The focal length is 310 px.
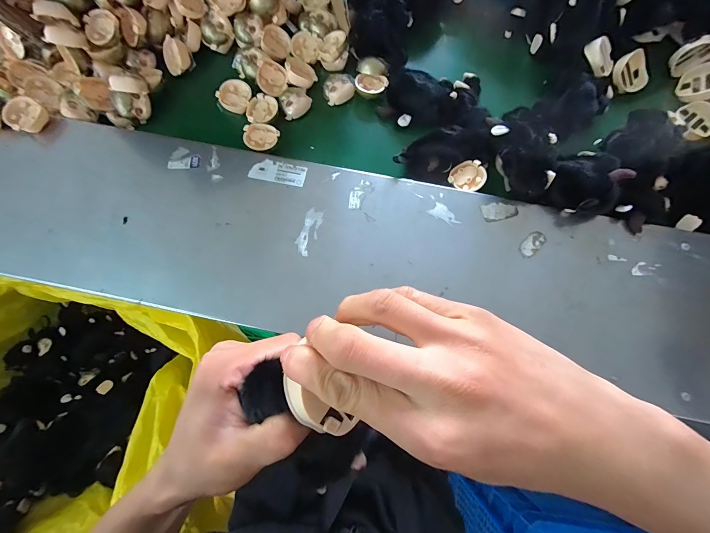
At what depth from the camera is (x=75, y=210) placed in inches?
17.78

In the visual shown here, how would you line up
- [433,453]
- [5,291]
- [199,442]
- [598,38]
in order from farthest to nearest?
[5,291] → [598,38] → [199,442] → [433,453]

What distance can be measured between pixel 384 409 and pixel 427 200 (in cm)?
34.1

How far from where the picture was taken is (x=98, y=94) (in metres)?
0.450

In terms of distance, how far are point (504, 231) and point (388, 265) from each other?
0.536ft

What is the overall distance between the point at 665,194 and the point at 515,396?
0.499 meters

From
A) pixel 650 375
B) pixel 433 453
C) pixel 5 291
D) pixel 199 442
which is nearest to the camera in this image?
pixel 433 453

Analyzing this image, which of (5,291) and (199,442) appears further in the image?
(5,291)

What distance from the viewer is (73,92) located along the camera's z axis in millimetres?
458

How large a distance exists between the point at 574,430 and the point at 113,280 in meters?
0.513

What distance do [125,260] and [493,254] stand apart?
0.493 m

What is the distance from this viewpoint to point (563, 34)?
0.472 meters

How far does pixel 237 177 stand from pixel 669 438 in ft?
1.546

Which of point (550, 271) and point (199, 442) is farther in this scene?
point (550, 271)

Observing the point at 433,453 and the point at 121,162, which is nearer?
the point at 433,453

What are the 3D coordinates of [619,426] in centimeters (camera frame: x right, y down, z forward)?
(11.5, 6.9, 13.5)

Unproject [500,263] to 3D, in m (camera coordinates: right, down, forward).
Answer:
(0.190, -0.003, 0.407)

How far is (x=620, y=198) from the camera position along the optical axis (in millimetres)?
417

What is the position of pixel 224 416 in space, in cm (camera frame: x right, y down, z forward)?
(-7.5, 8.6, 17.8)

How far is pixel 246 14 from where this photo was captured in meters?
0.489

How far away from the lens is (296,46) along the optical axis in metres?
0.504

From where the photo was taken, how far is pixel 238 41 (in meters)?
0.501

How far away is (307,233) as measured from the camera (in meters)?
0.418
